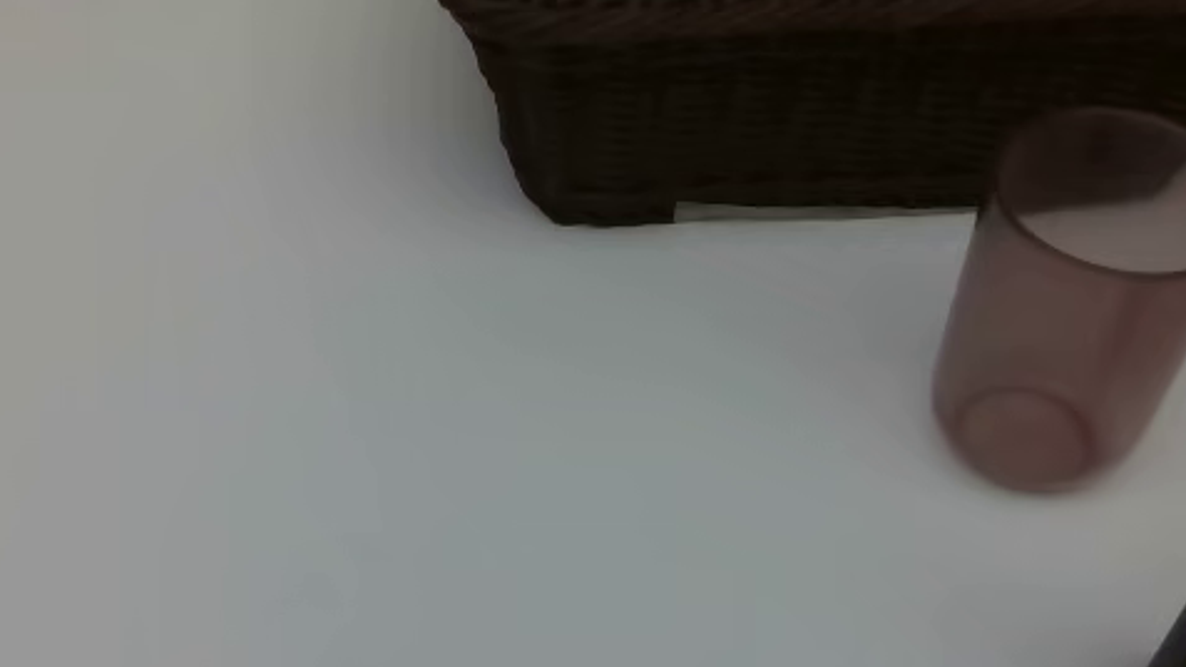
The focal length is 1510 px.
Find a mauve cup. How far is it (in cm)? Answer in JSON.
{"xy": [1117, 220], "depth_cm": 43.9}
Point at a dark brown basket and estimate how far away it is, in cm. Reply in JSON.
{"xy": [662, 68], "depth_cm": 49.8}
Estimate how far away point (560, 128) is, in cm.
52.5
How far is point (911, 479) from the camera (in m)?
0.48
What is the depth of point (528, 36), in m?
0.49
